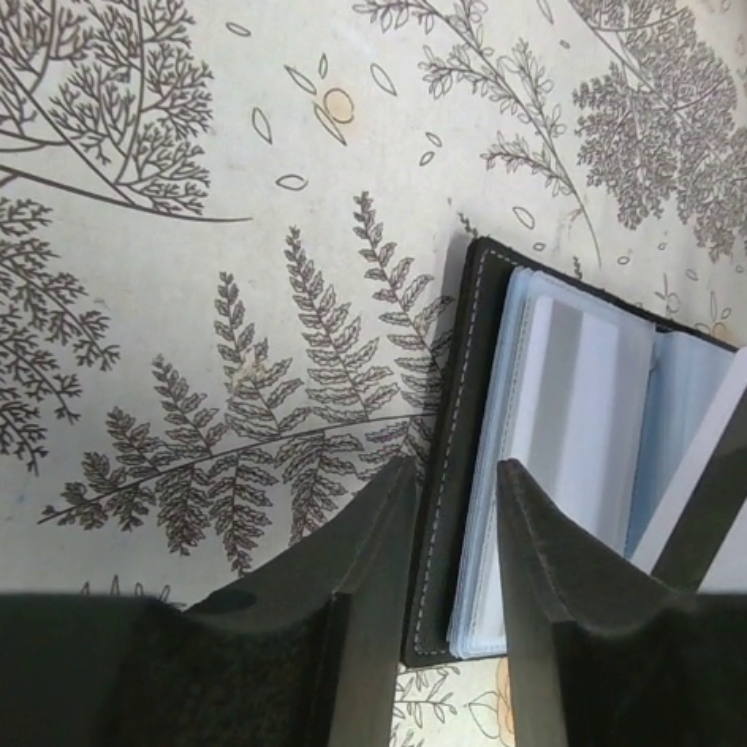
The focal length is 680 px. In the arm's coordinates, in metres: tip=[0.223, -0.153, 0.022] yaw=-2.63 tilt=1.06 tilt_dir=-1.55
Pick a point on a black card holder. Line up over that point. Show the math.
Black card holder: at (494, 261)
Spot straight below the gripper: (428, 468)
Offset right in the picture: about 0.016 m
Offset up in the picture: about 0.049 m
Picture right, in the arm's axes = (cos(yaw), sin(yaw)) = (cos(-2.63), sin(-2.63)) = (-0.872, -0.490)
Picture up, in the arm's axes = (-sin(yaw), cos(yaw)) = (0.490, -0.872)
Move = offset right * picture right + offset up * picture up = 0.016 * (-0.872, -0.490) + 0.049 * (0.490, -0.872) = (0.010, -0.051) m
New position = tip + move = (0.223, -0.153) + (0.010, -0.051) = (0.233, -0.204) m
Distance to move = sqrt(0.010^2 + (-0.051)^2) = 0.052 m
Lined up to begin with (within 0.02 m)? 0.052 >= 0.02, so no
